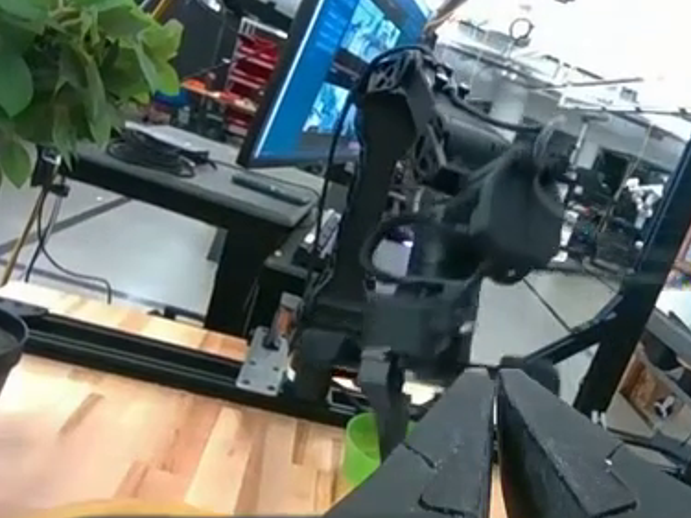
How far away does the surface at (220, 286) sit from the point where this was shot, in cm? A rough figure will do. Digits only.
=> 114
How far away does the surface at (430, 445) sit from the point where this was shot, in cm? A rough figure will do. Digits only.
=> 7
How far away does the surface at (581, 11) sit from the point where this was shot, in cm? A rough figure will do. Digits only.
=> 463
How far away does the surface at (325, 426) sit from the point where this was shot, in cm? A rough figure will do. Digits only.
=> 73
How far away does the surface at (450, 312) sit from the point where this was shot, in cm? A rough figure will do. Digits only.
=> 38
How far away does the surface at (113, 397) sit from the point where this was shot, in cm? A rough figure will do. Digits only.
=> 67
